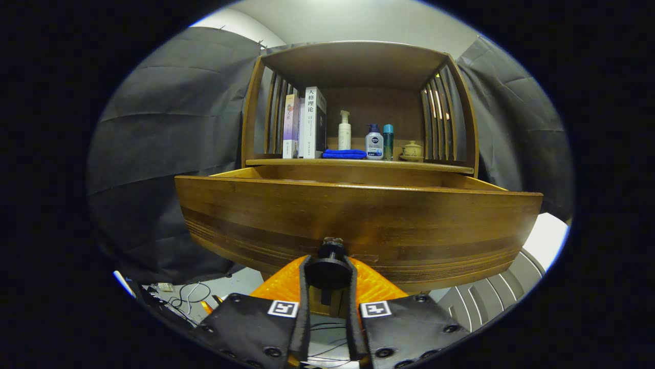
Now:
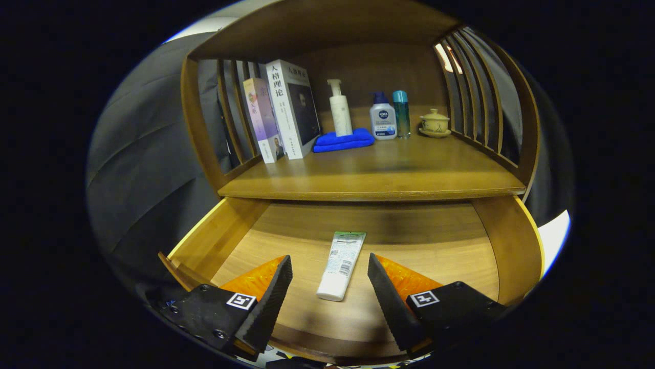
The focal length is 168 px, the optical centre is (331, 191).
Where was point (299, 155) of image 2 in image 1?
[312, 156]
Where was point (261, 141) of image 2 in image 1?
[286, 140]
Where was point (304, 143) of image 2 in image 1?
[316, 149]
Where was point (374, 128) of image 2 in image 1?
[367, 149]
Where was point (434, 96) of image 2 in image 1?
[414, 133]
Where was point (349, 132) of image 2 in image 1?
[348, 149]
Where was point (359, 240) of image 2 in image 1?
hidden
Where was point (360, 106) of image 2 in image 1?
[358, 136]
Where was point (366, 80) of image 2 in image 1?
[366, 117]
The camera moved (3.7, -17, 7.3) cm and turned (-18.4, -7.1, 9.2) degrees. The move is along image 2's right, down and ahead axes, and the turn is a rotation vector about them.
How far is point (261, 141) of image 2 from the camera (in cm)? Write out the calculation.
Match in image 1: (286, 140)
Lens distortion: too large to triangulate
Estimated depth ≈ 33.7 cm
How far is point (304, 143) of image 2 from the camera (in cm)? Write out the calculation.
Match in image 1: (316, 149)
Lens distortion: too large to triangulate
Estimated depth ≈ 35.1 cm
